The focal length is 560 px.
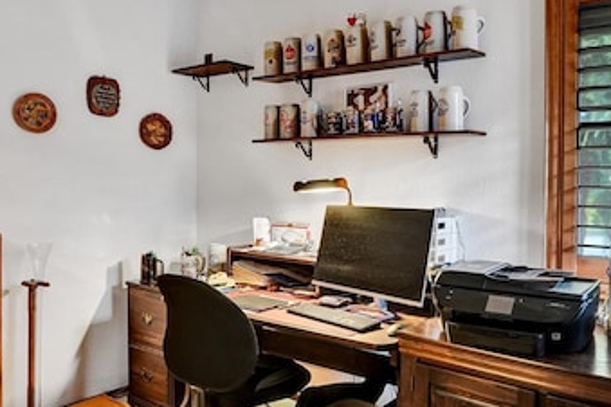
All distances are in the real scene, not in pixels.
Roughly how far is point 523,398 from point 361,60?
1.78 metres

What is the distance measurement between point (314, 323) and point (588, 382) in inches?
42.6

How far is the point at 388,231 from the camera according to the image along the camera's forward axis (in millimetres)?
2504

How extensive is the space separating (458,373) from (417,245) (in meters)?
0.69

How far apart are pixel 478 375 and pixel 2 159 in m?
2.53

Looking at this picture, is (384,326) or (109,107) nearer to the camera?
(384,326)

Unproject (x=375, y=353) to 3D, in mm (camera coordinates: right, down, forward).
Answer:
(287, 599, 2269)

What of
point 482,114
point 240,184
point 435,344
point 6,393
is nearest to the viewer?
point 435,344

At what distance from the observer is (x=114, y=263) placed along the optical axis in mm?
3490

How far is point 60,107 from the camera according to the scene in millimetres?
3173

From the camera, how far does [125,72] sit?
346 centimetres

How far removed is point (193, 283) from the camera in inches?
84.7

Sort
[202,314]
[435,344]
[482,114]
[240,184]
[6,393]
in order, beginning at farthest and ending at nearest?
[240,184] → [6,393] → [482,114] → [202,314] → [435,344]

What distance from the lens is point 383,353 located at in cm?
213

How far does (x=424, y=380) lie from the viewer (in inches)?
74.2

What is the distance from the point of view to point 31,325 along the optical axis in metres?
2.97

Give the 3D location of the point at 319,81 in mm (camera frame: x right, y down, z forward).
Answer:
(89, -703, 3191)

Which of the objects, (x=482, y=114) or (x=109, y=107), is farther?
(x=109, y=107)

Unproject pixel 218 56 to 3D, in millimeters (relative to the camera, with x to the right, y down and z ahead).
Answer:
(-562, -974, 3693)

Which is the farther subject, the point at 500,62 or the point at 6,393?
the point at 6,393

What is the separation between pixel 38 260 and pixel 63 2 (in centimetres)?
141

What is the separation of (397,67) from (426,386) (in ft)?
5.27

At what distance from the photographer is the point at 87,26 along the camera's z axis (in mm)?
3260
